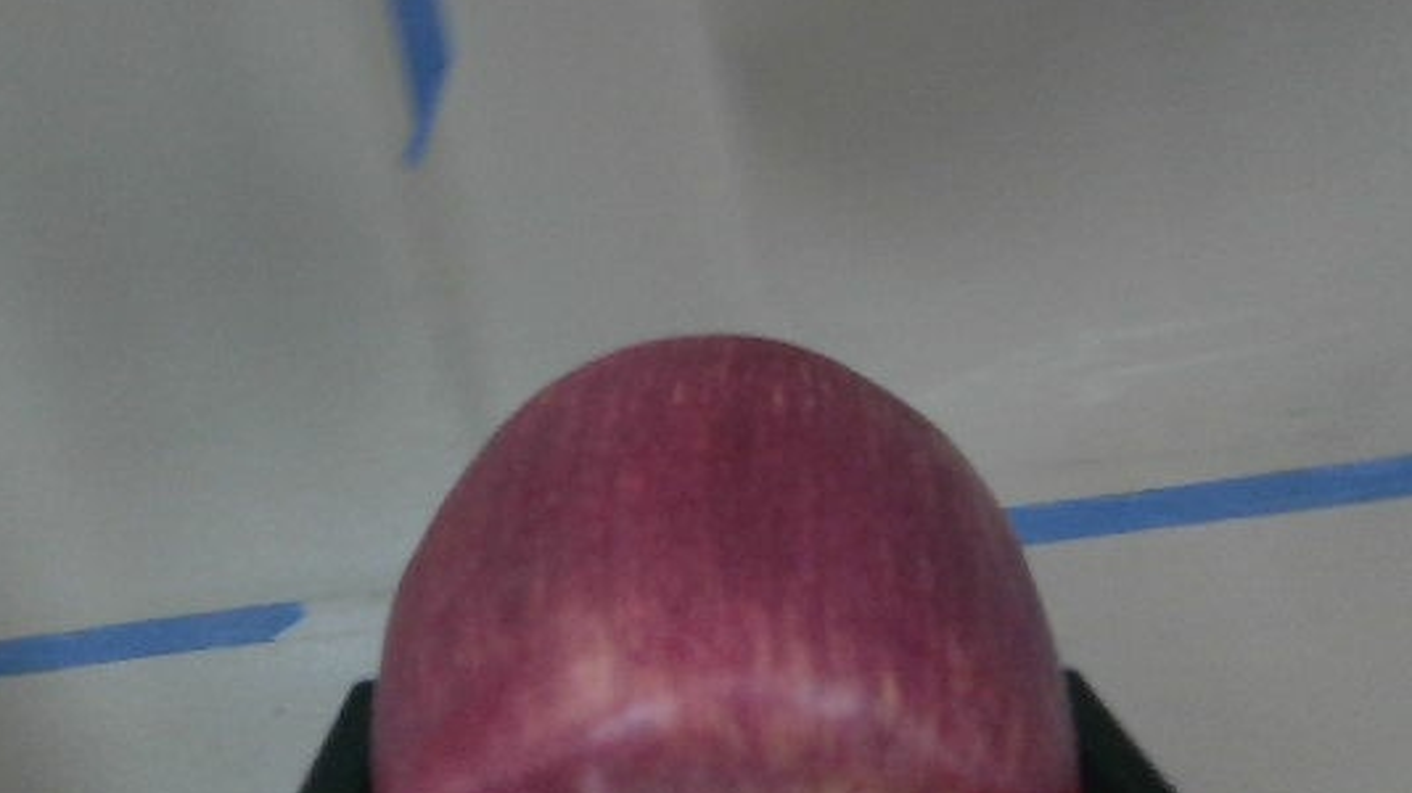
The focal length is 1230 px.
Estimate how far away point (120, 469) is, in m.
0.274
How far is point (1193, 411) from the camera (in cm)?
25.0
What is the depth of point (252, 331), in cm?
26.0
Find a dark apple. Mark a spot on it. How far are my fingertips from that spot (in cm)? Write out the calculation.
Where the fingertips would meet: at (709, 722), depth: about 16.0 cm
Dark apple: at (723, 662), depth: about 12.3 cm
Ahead = object depth - fingertip depth = 12.3 - 16.0 = -3.7 cm
Right of the fingertips: about -0.1 cm
Down from the fingertips: about -1.9 cm
Total distance = sqrt(ahead^2 + right^2 + down^2) = sqrt((-3.7)^2 + (-0.1)^2 + (-1.9)^2) = 4.2 cm
